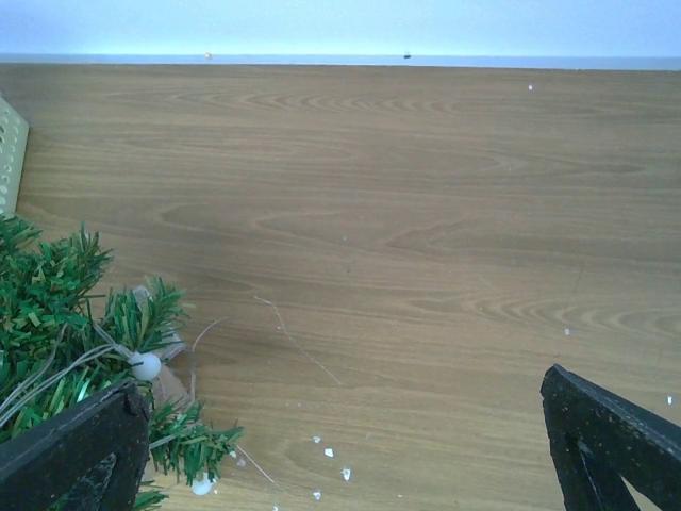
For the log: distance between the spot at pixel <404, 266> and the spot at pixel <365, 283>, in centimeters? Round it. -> 4 cm
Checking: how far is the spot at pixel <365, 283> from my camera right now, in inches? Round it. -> 15 in
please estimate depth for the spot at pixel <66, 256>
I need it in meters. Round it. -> 0.22 m
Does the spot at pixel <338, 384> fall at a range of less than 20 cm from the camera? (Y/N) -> N
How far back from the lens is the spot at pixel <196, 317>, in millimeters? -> 396 mm
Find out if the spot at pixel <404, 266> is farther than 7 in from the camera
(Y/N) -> Y
